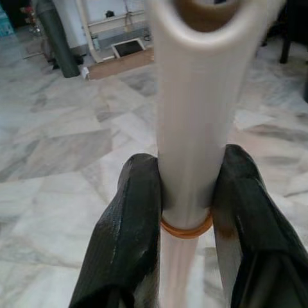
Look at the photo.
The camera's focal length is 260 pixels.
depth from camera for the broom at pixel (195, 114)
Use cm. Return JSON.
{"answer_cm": 6.3}
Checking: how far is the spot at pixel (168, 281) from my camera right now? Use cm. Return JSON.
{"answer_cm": 13.7}
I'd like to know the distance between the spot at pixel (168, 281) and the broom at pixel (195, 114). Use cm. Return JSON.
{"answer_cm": 10.6}
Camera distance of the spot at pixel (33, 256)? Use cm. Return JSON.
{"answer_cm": 90.5}
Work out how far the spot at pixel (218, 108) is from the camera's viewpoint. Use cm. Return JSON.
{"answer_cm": 6.3}
